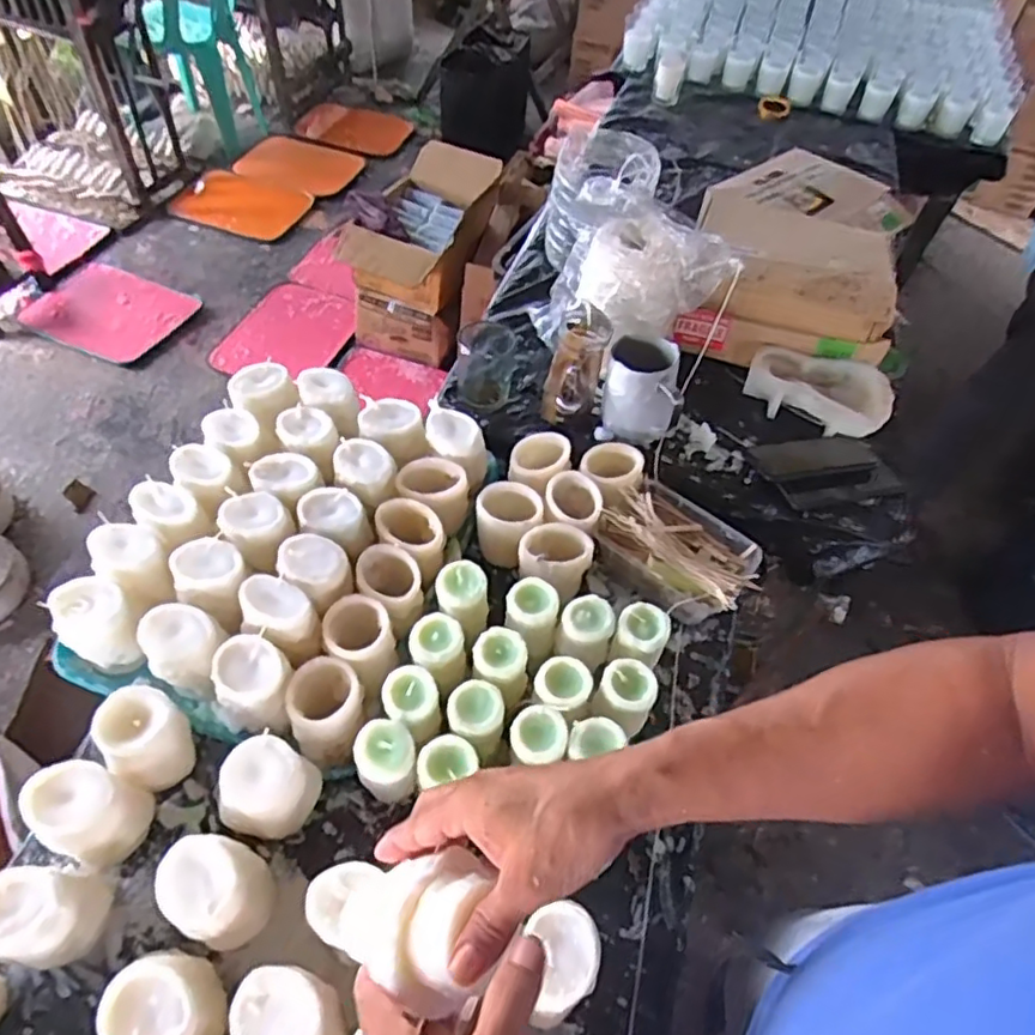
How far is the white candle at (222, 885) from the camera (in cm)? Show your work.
Edge pixels: (154, 892), (275, 892)
Actual span ~ 9.8 cm
Apparent span = 275 - 154 = 121 px
Focal length ~ 710 px
Depth = focal length * actual span / apparent span = 710 * 9.8 / 121 = 57.5 cm
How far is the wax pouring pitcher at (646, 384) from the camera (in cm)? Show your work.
Edge pixels: (641, 337), (641, 445)
Actual span ~ 13.6 cm
Apparent span = 445 - 337 = 108 px
Depth = focal length * actual span / apparent span = 710 * 13.6 / 108 = 89.4 cm
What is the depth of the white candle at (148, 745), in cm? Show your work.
Edge pixels: (148, 685), (148, 790)
Actual span ~ 9.1 cm
Apparent span = 790 - 685 = 105 px
Depth = focal length * actual span / apparent span = 710 * 9.1 / 105 = 61.5 cm
